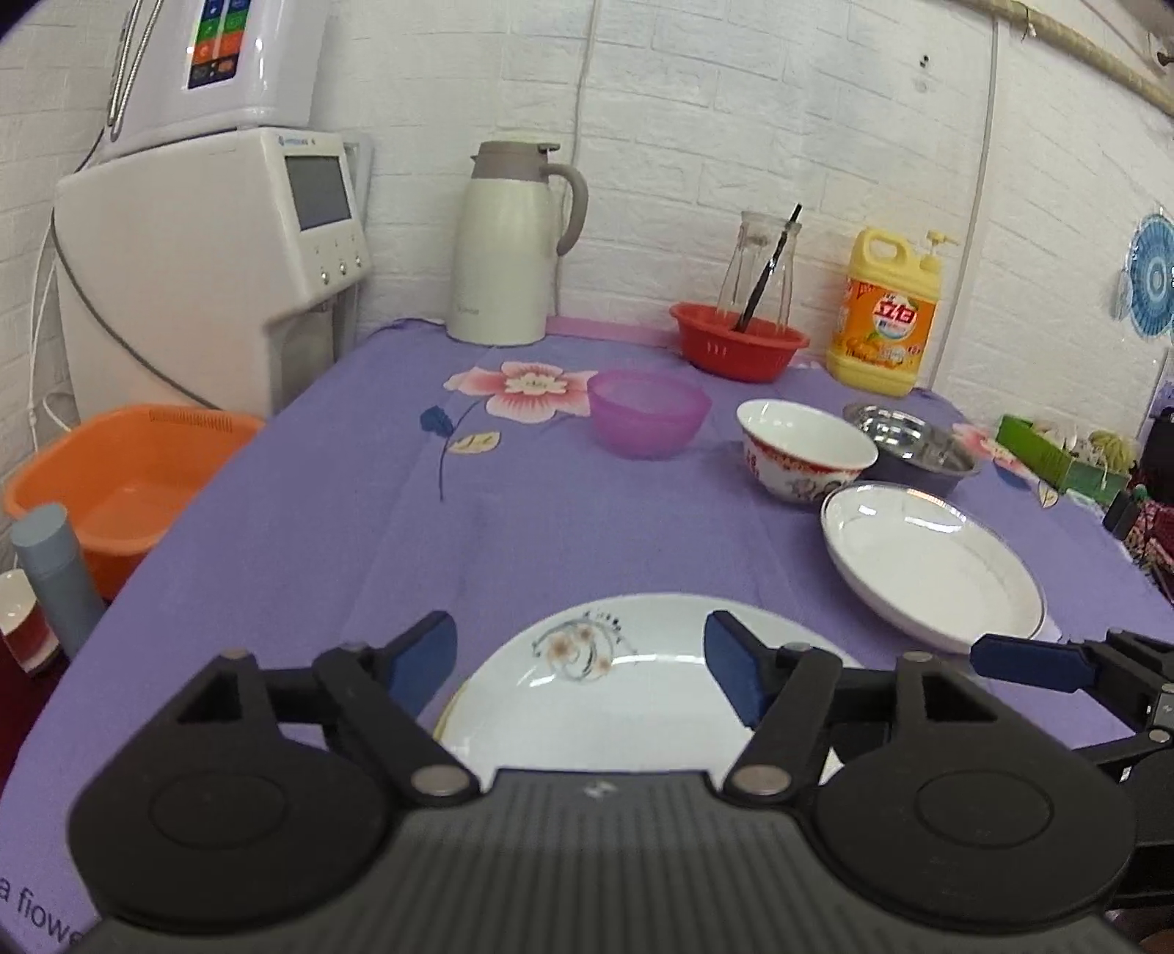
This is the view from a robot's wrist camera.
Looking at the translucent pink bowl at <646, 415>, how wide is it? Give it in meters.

That'd be about 0.087 m.

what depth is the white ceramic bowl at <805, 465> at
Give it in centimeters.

Its depth is about 35.1 cm.

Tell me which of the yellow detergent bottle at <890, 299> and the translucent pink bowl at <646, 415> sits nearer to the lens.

Going with the translucent pink bowl.

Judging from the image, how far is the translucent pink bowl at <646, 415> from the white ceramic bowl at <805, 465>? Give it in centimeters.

Approximately 11.8 cm.

